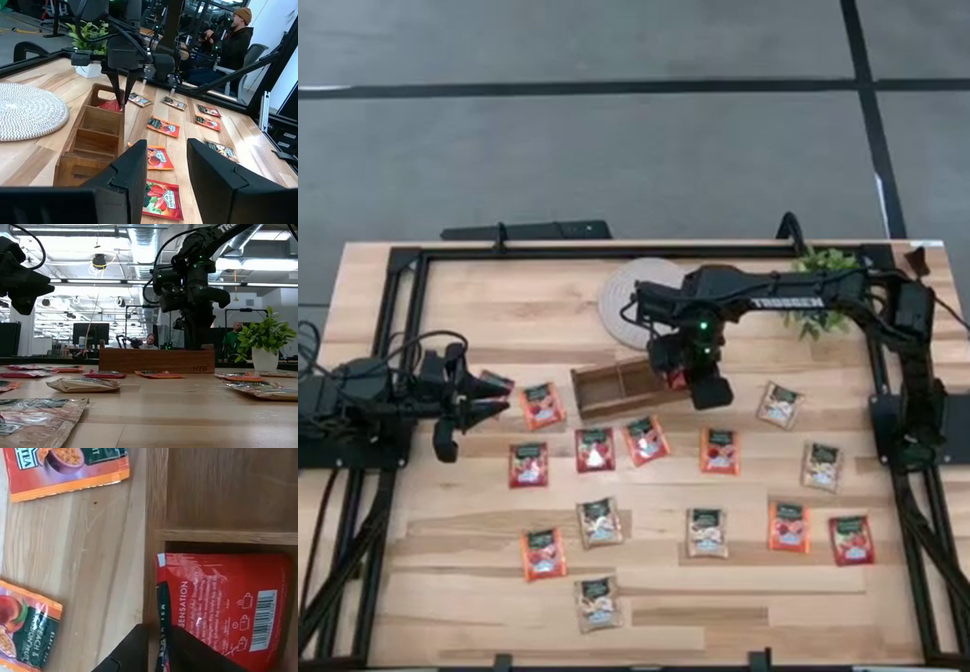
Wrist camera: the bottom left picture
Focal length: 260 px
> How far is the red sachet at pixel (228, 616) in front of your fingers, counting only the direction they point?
0.7 cm
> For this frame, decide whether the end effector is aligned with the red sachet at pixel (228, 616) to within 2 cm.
No
